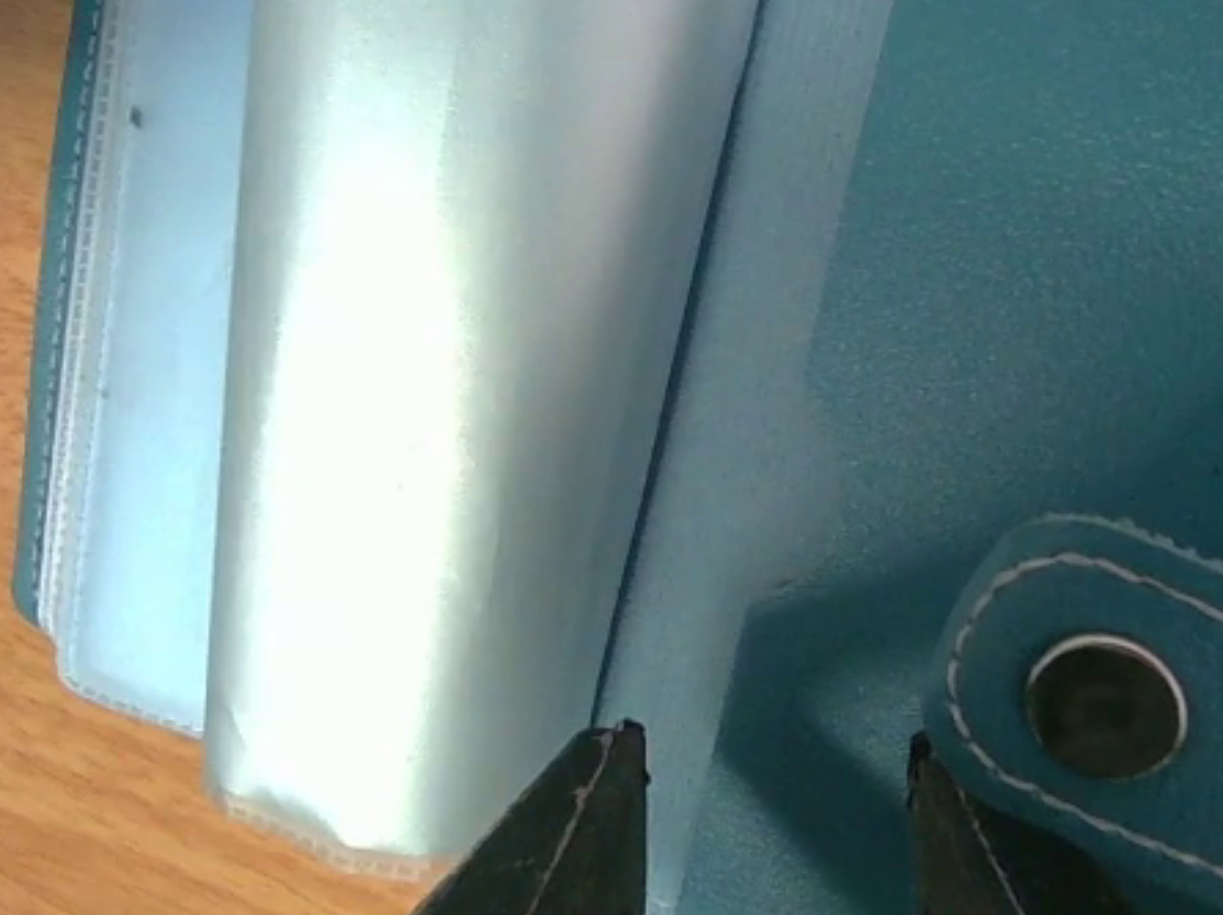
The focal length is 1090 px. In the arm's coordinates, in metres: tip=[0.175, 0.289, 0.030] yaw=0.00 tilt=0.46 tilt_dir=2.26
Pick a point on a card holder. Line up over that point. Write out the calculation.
Card holder: at (1177, 303)
Where the gripper would land: (785, 775)
Error right in the image ~ 0.031 m
Error up in the image ~ 0.042 m
Image right, in the arm's axes = (cos(yaw), sin(yaw)) = (cos(0.00), sin(0.00)) = (1.000, 0.000)
Image up, in the arm's axes = (-sin(yaw), cos(yaw)) = (0.000, 1.000)
Move = error right * image right + error up * image up = 0.031 * (1.000, 0.000) + 0.042 * (0.000, 1.000) = (0.031, 0.042) m
New position = tip + move = (0.175, 0.289) + (0.031, 0.042) = (0.206, 0.331) m
Distance to move = sqrt(0.031**2 + 0.042**2) = 0.052 m
Already lined up (within 0.02 m)? 0.052 >= 0.02, so no
